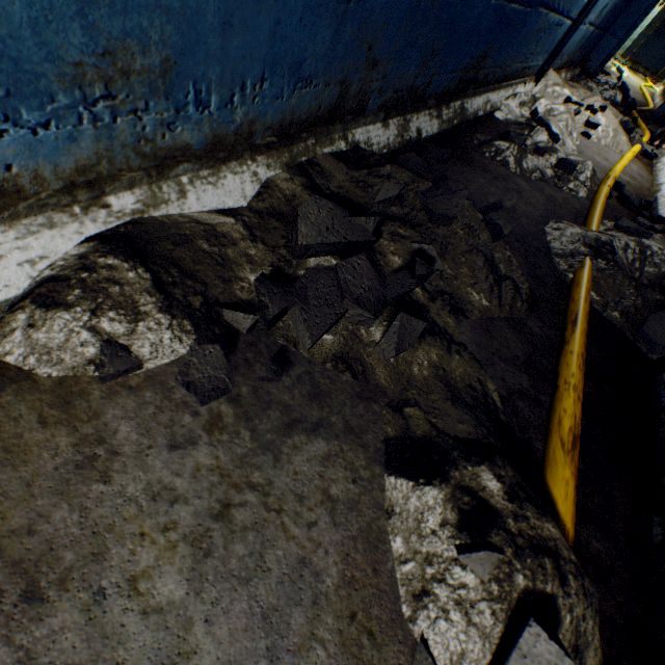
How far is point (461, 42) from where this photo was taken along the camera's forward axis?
5.26ft

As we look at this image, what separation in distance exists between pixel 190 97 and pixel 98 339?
574 millimetres

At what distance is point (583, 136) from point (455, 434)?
13.6 feet

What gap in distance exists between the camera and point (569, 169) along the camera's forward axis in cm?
225

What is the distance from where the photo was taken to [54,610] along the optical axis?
0.48 meters

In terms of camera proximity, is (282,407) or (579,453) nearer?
(282,407)

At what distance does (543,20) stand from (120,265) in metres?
3.27

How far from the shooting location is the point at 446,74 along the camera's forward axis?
5.65ft

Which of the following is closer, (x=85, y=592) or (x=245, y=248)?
(x=85, y=592)

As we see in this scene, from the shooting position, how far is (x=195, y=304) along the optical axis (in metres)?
0.76

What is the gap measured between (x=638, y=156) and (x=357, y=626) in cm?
549

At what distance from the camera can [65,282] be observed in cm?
67

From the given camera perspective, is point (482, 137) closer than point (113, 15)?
No

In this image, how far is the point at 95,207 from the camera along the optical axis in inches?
28.8

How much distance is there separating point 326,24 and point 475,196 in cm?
114

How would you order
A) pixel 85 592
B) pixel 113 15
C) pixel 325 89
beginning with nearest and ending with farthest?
pixel 85 592 < pixel 113 15 < pixel 325 89

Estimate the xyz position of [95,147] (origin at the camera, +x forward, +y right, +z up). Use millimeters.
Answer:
(674, -481, 376)

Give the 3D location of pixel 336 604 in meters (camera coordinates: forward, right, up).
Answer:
(0.60, 0.01, -0.49)

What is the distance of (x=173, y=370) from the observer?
0.73 metres

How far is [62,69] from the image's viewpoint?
0.55 metres

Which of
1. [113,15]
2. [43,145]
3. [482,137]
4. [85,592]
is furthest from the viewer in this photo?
[482,137]

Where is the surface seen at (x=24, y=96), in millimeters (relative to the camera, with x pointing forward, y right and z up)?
(539, -499, 383)

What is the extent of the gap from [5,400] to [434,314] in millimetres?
1064
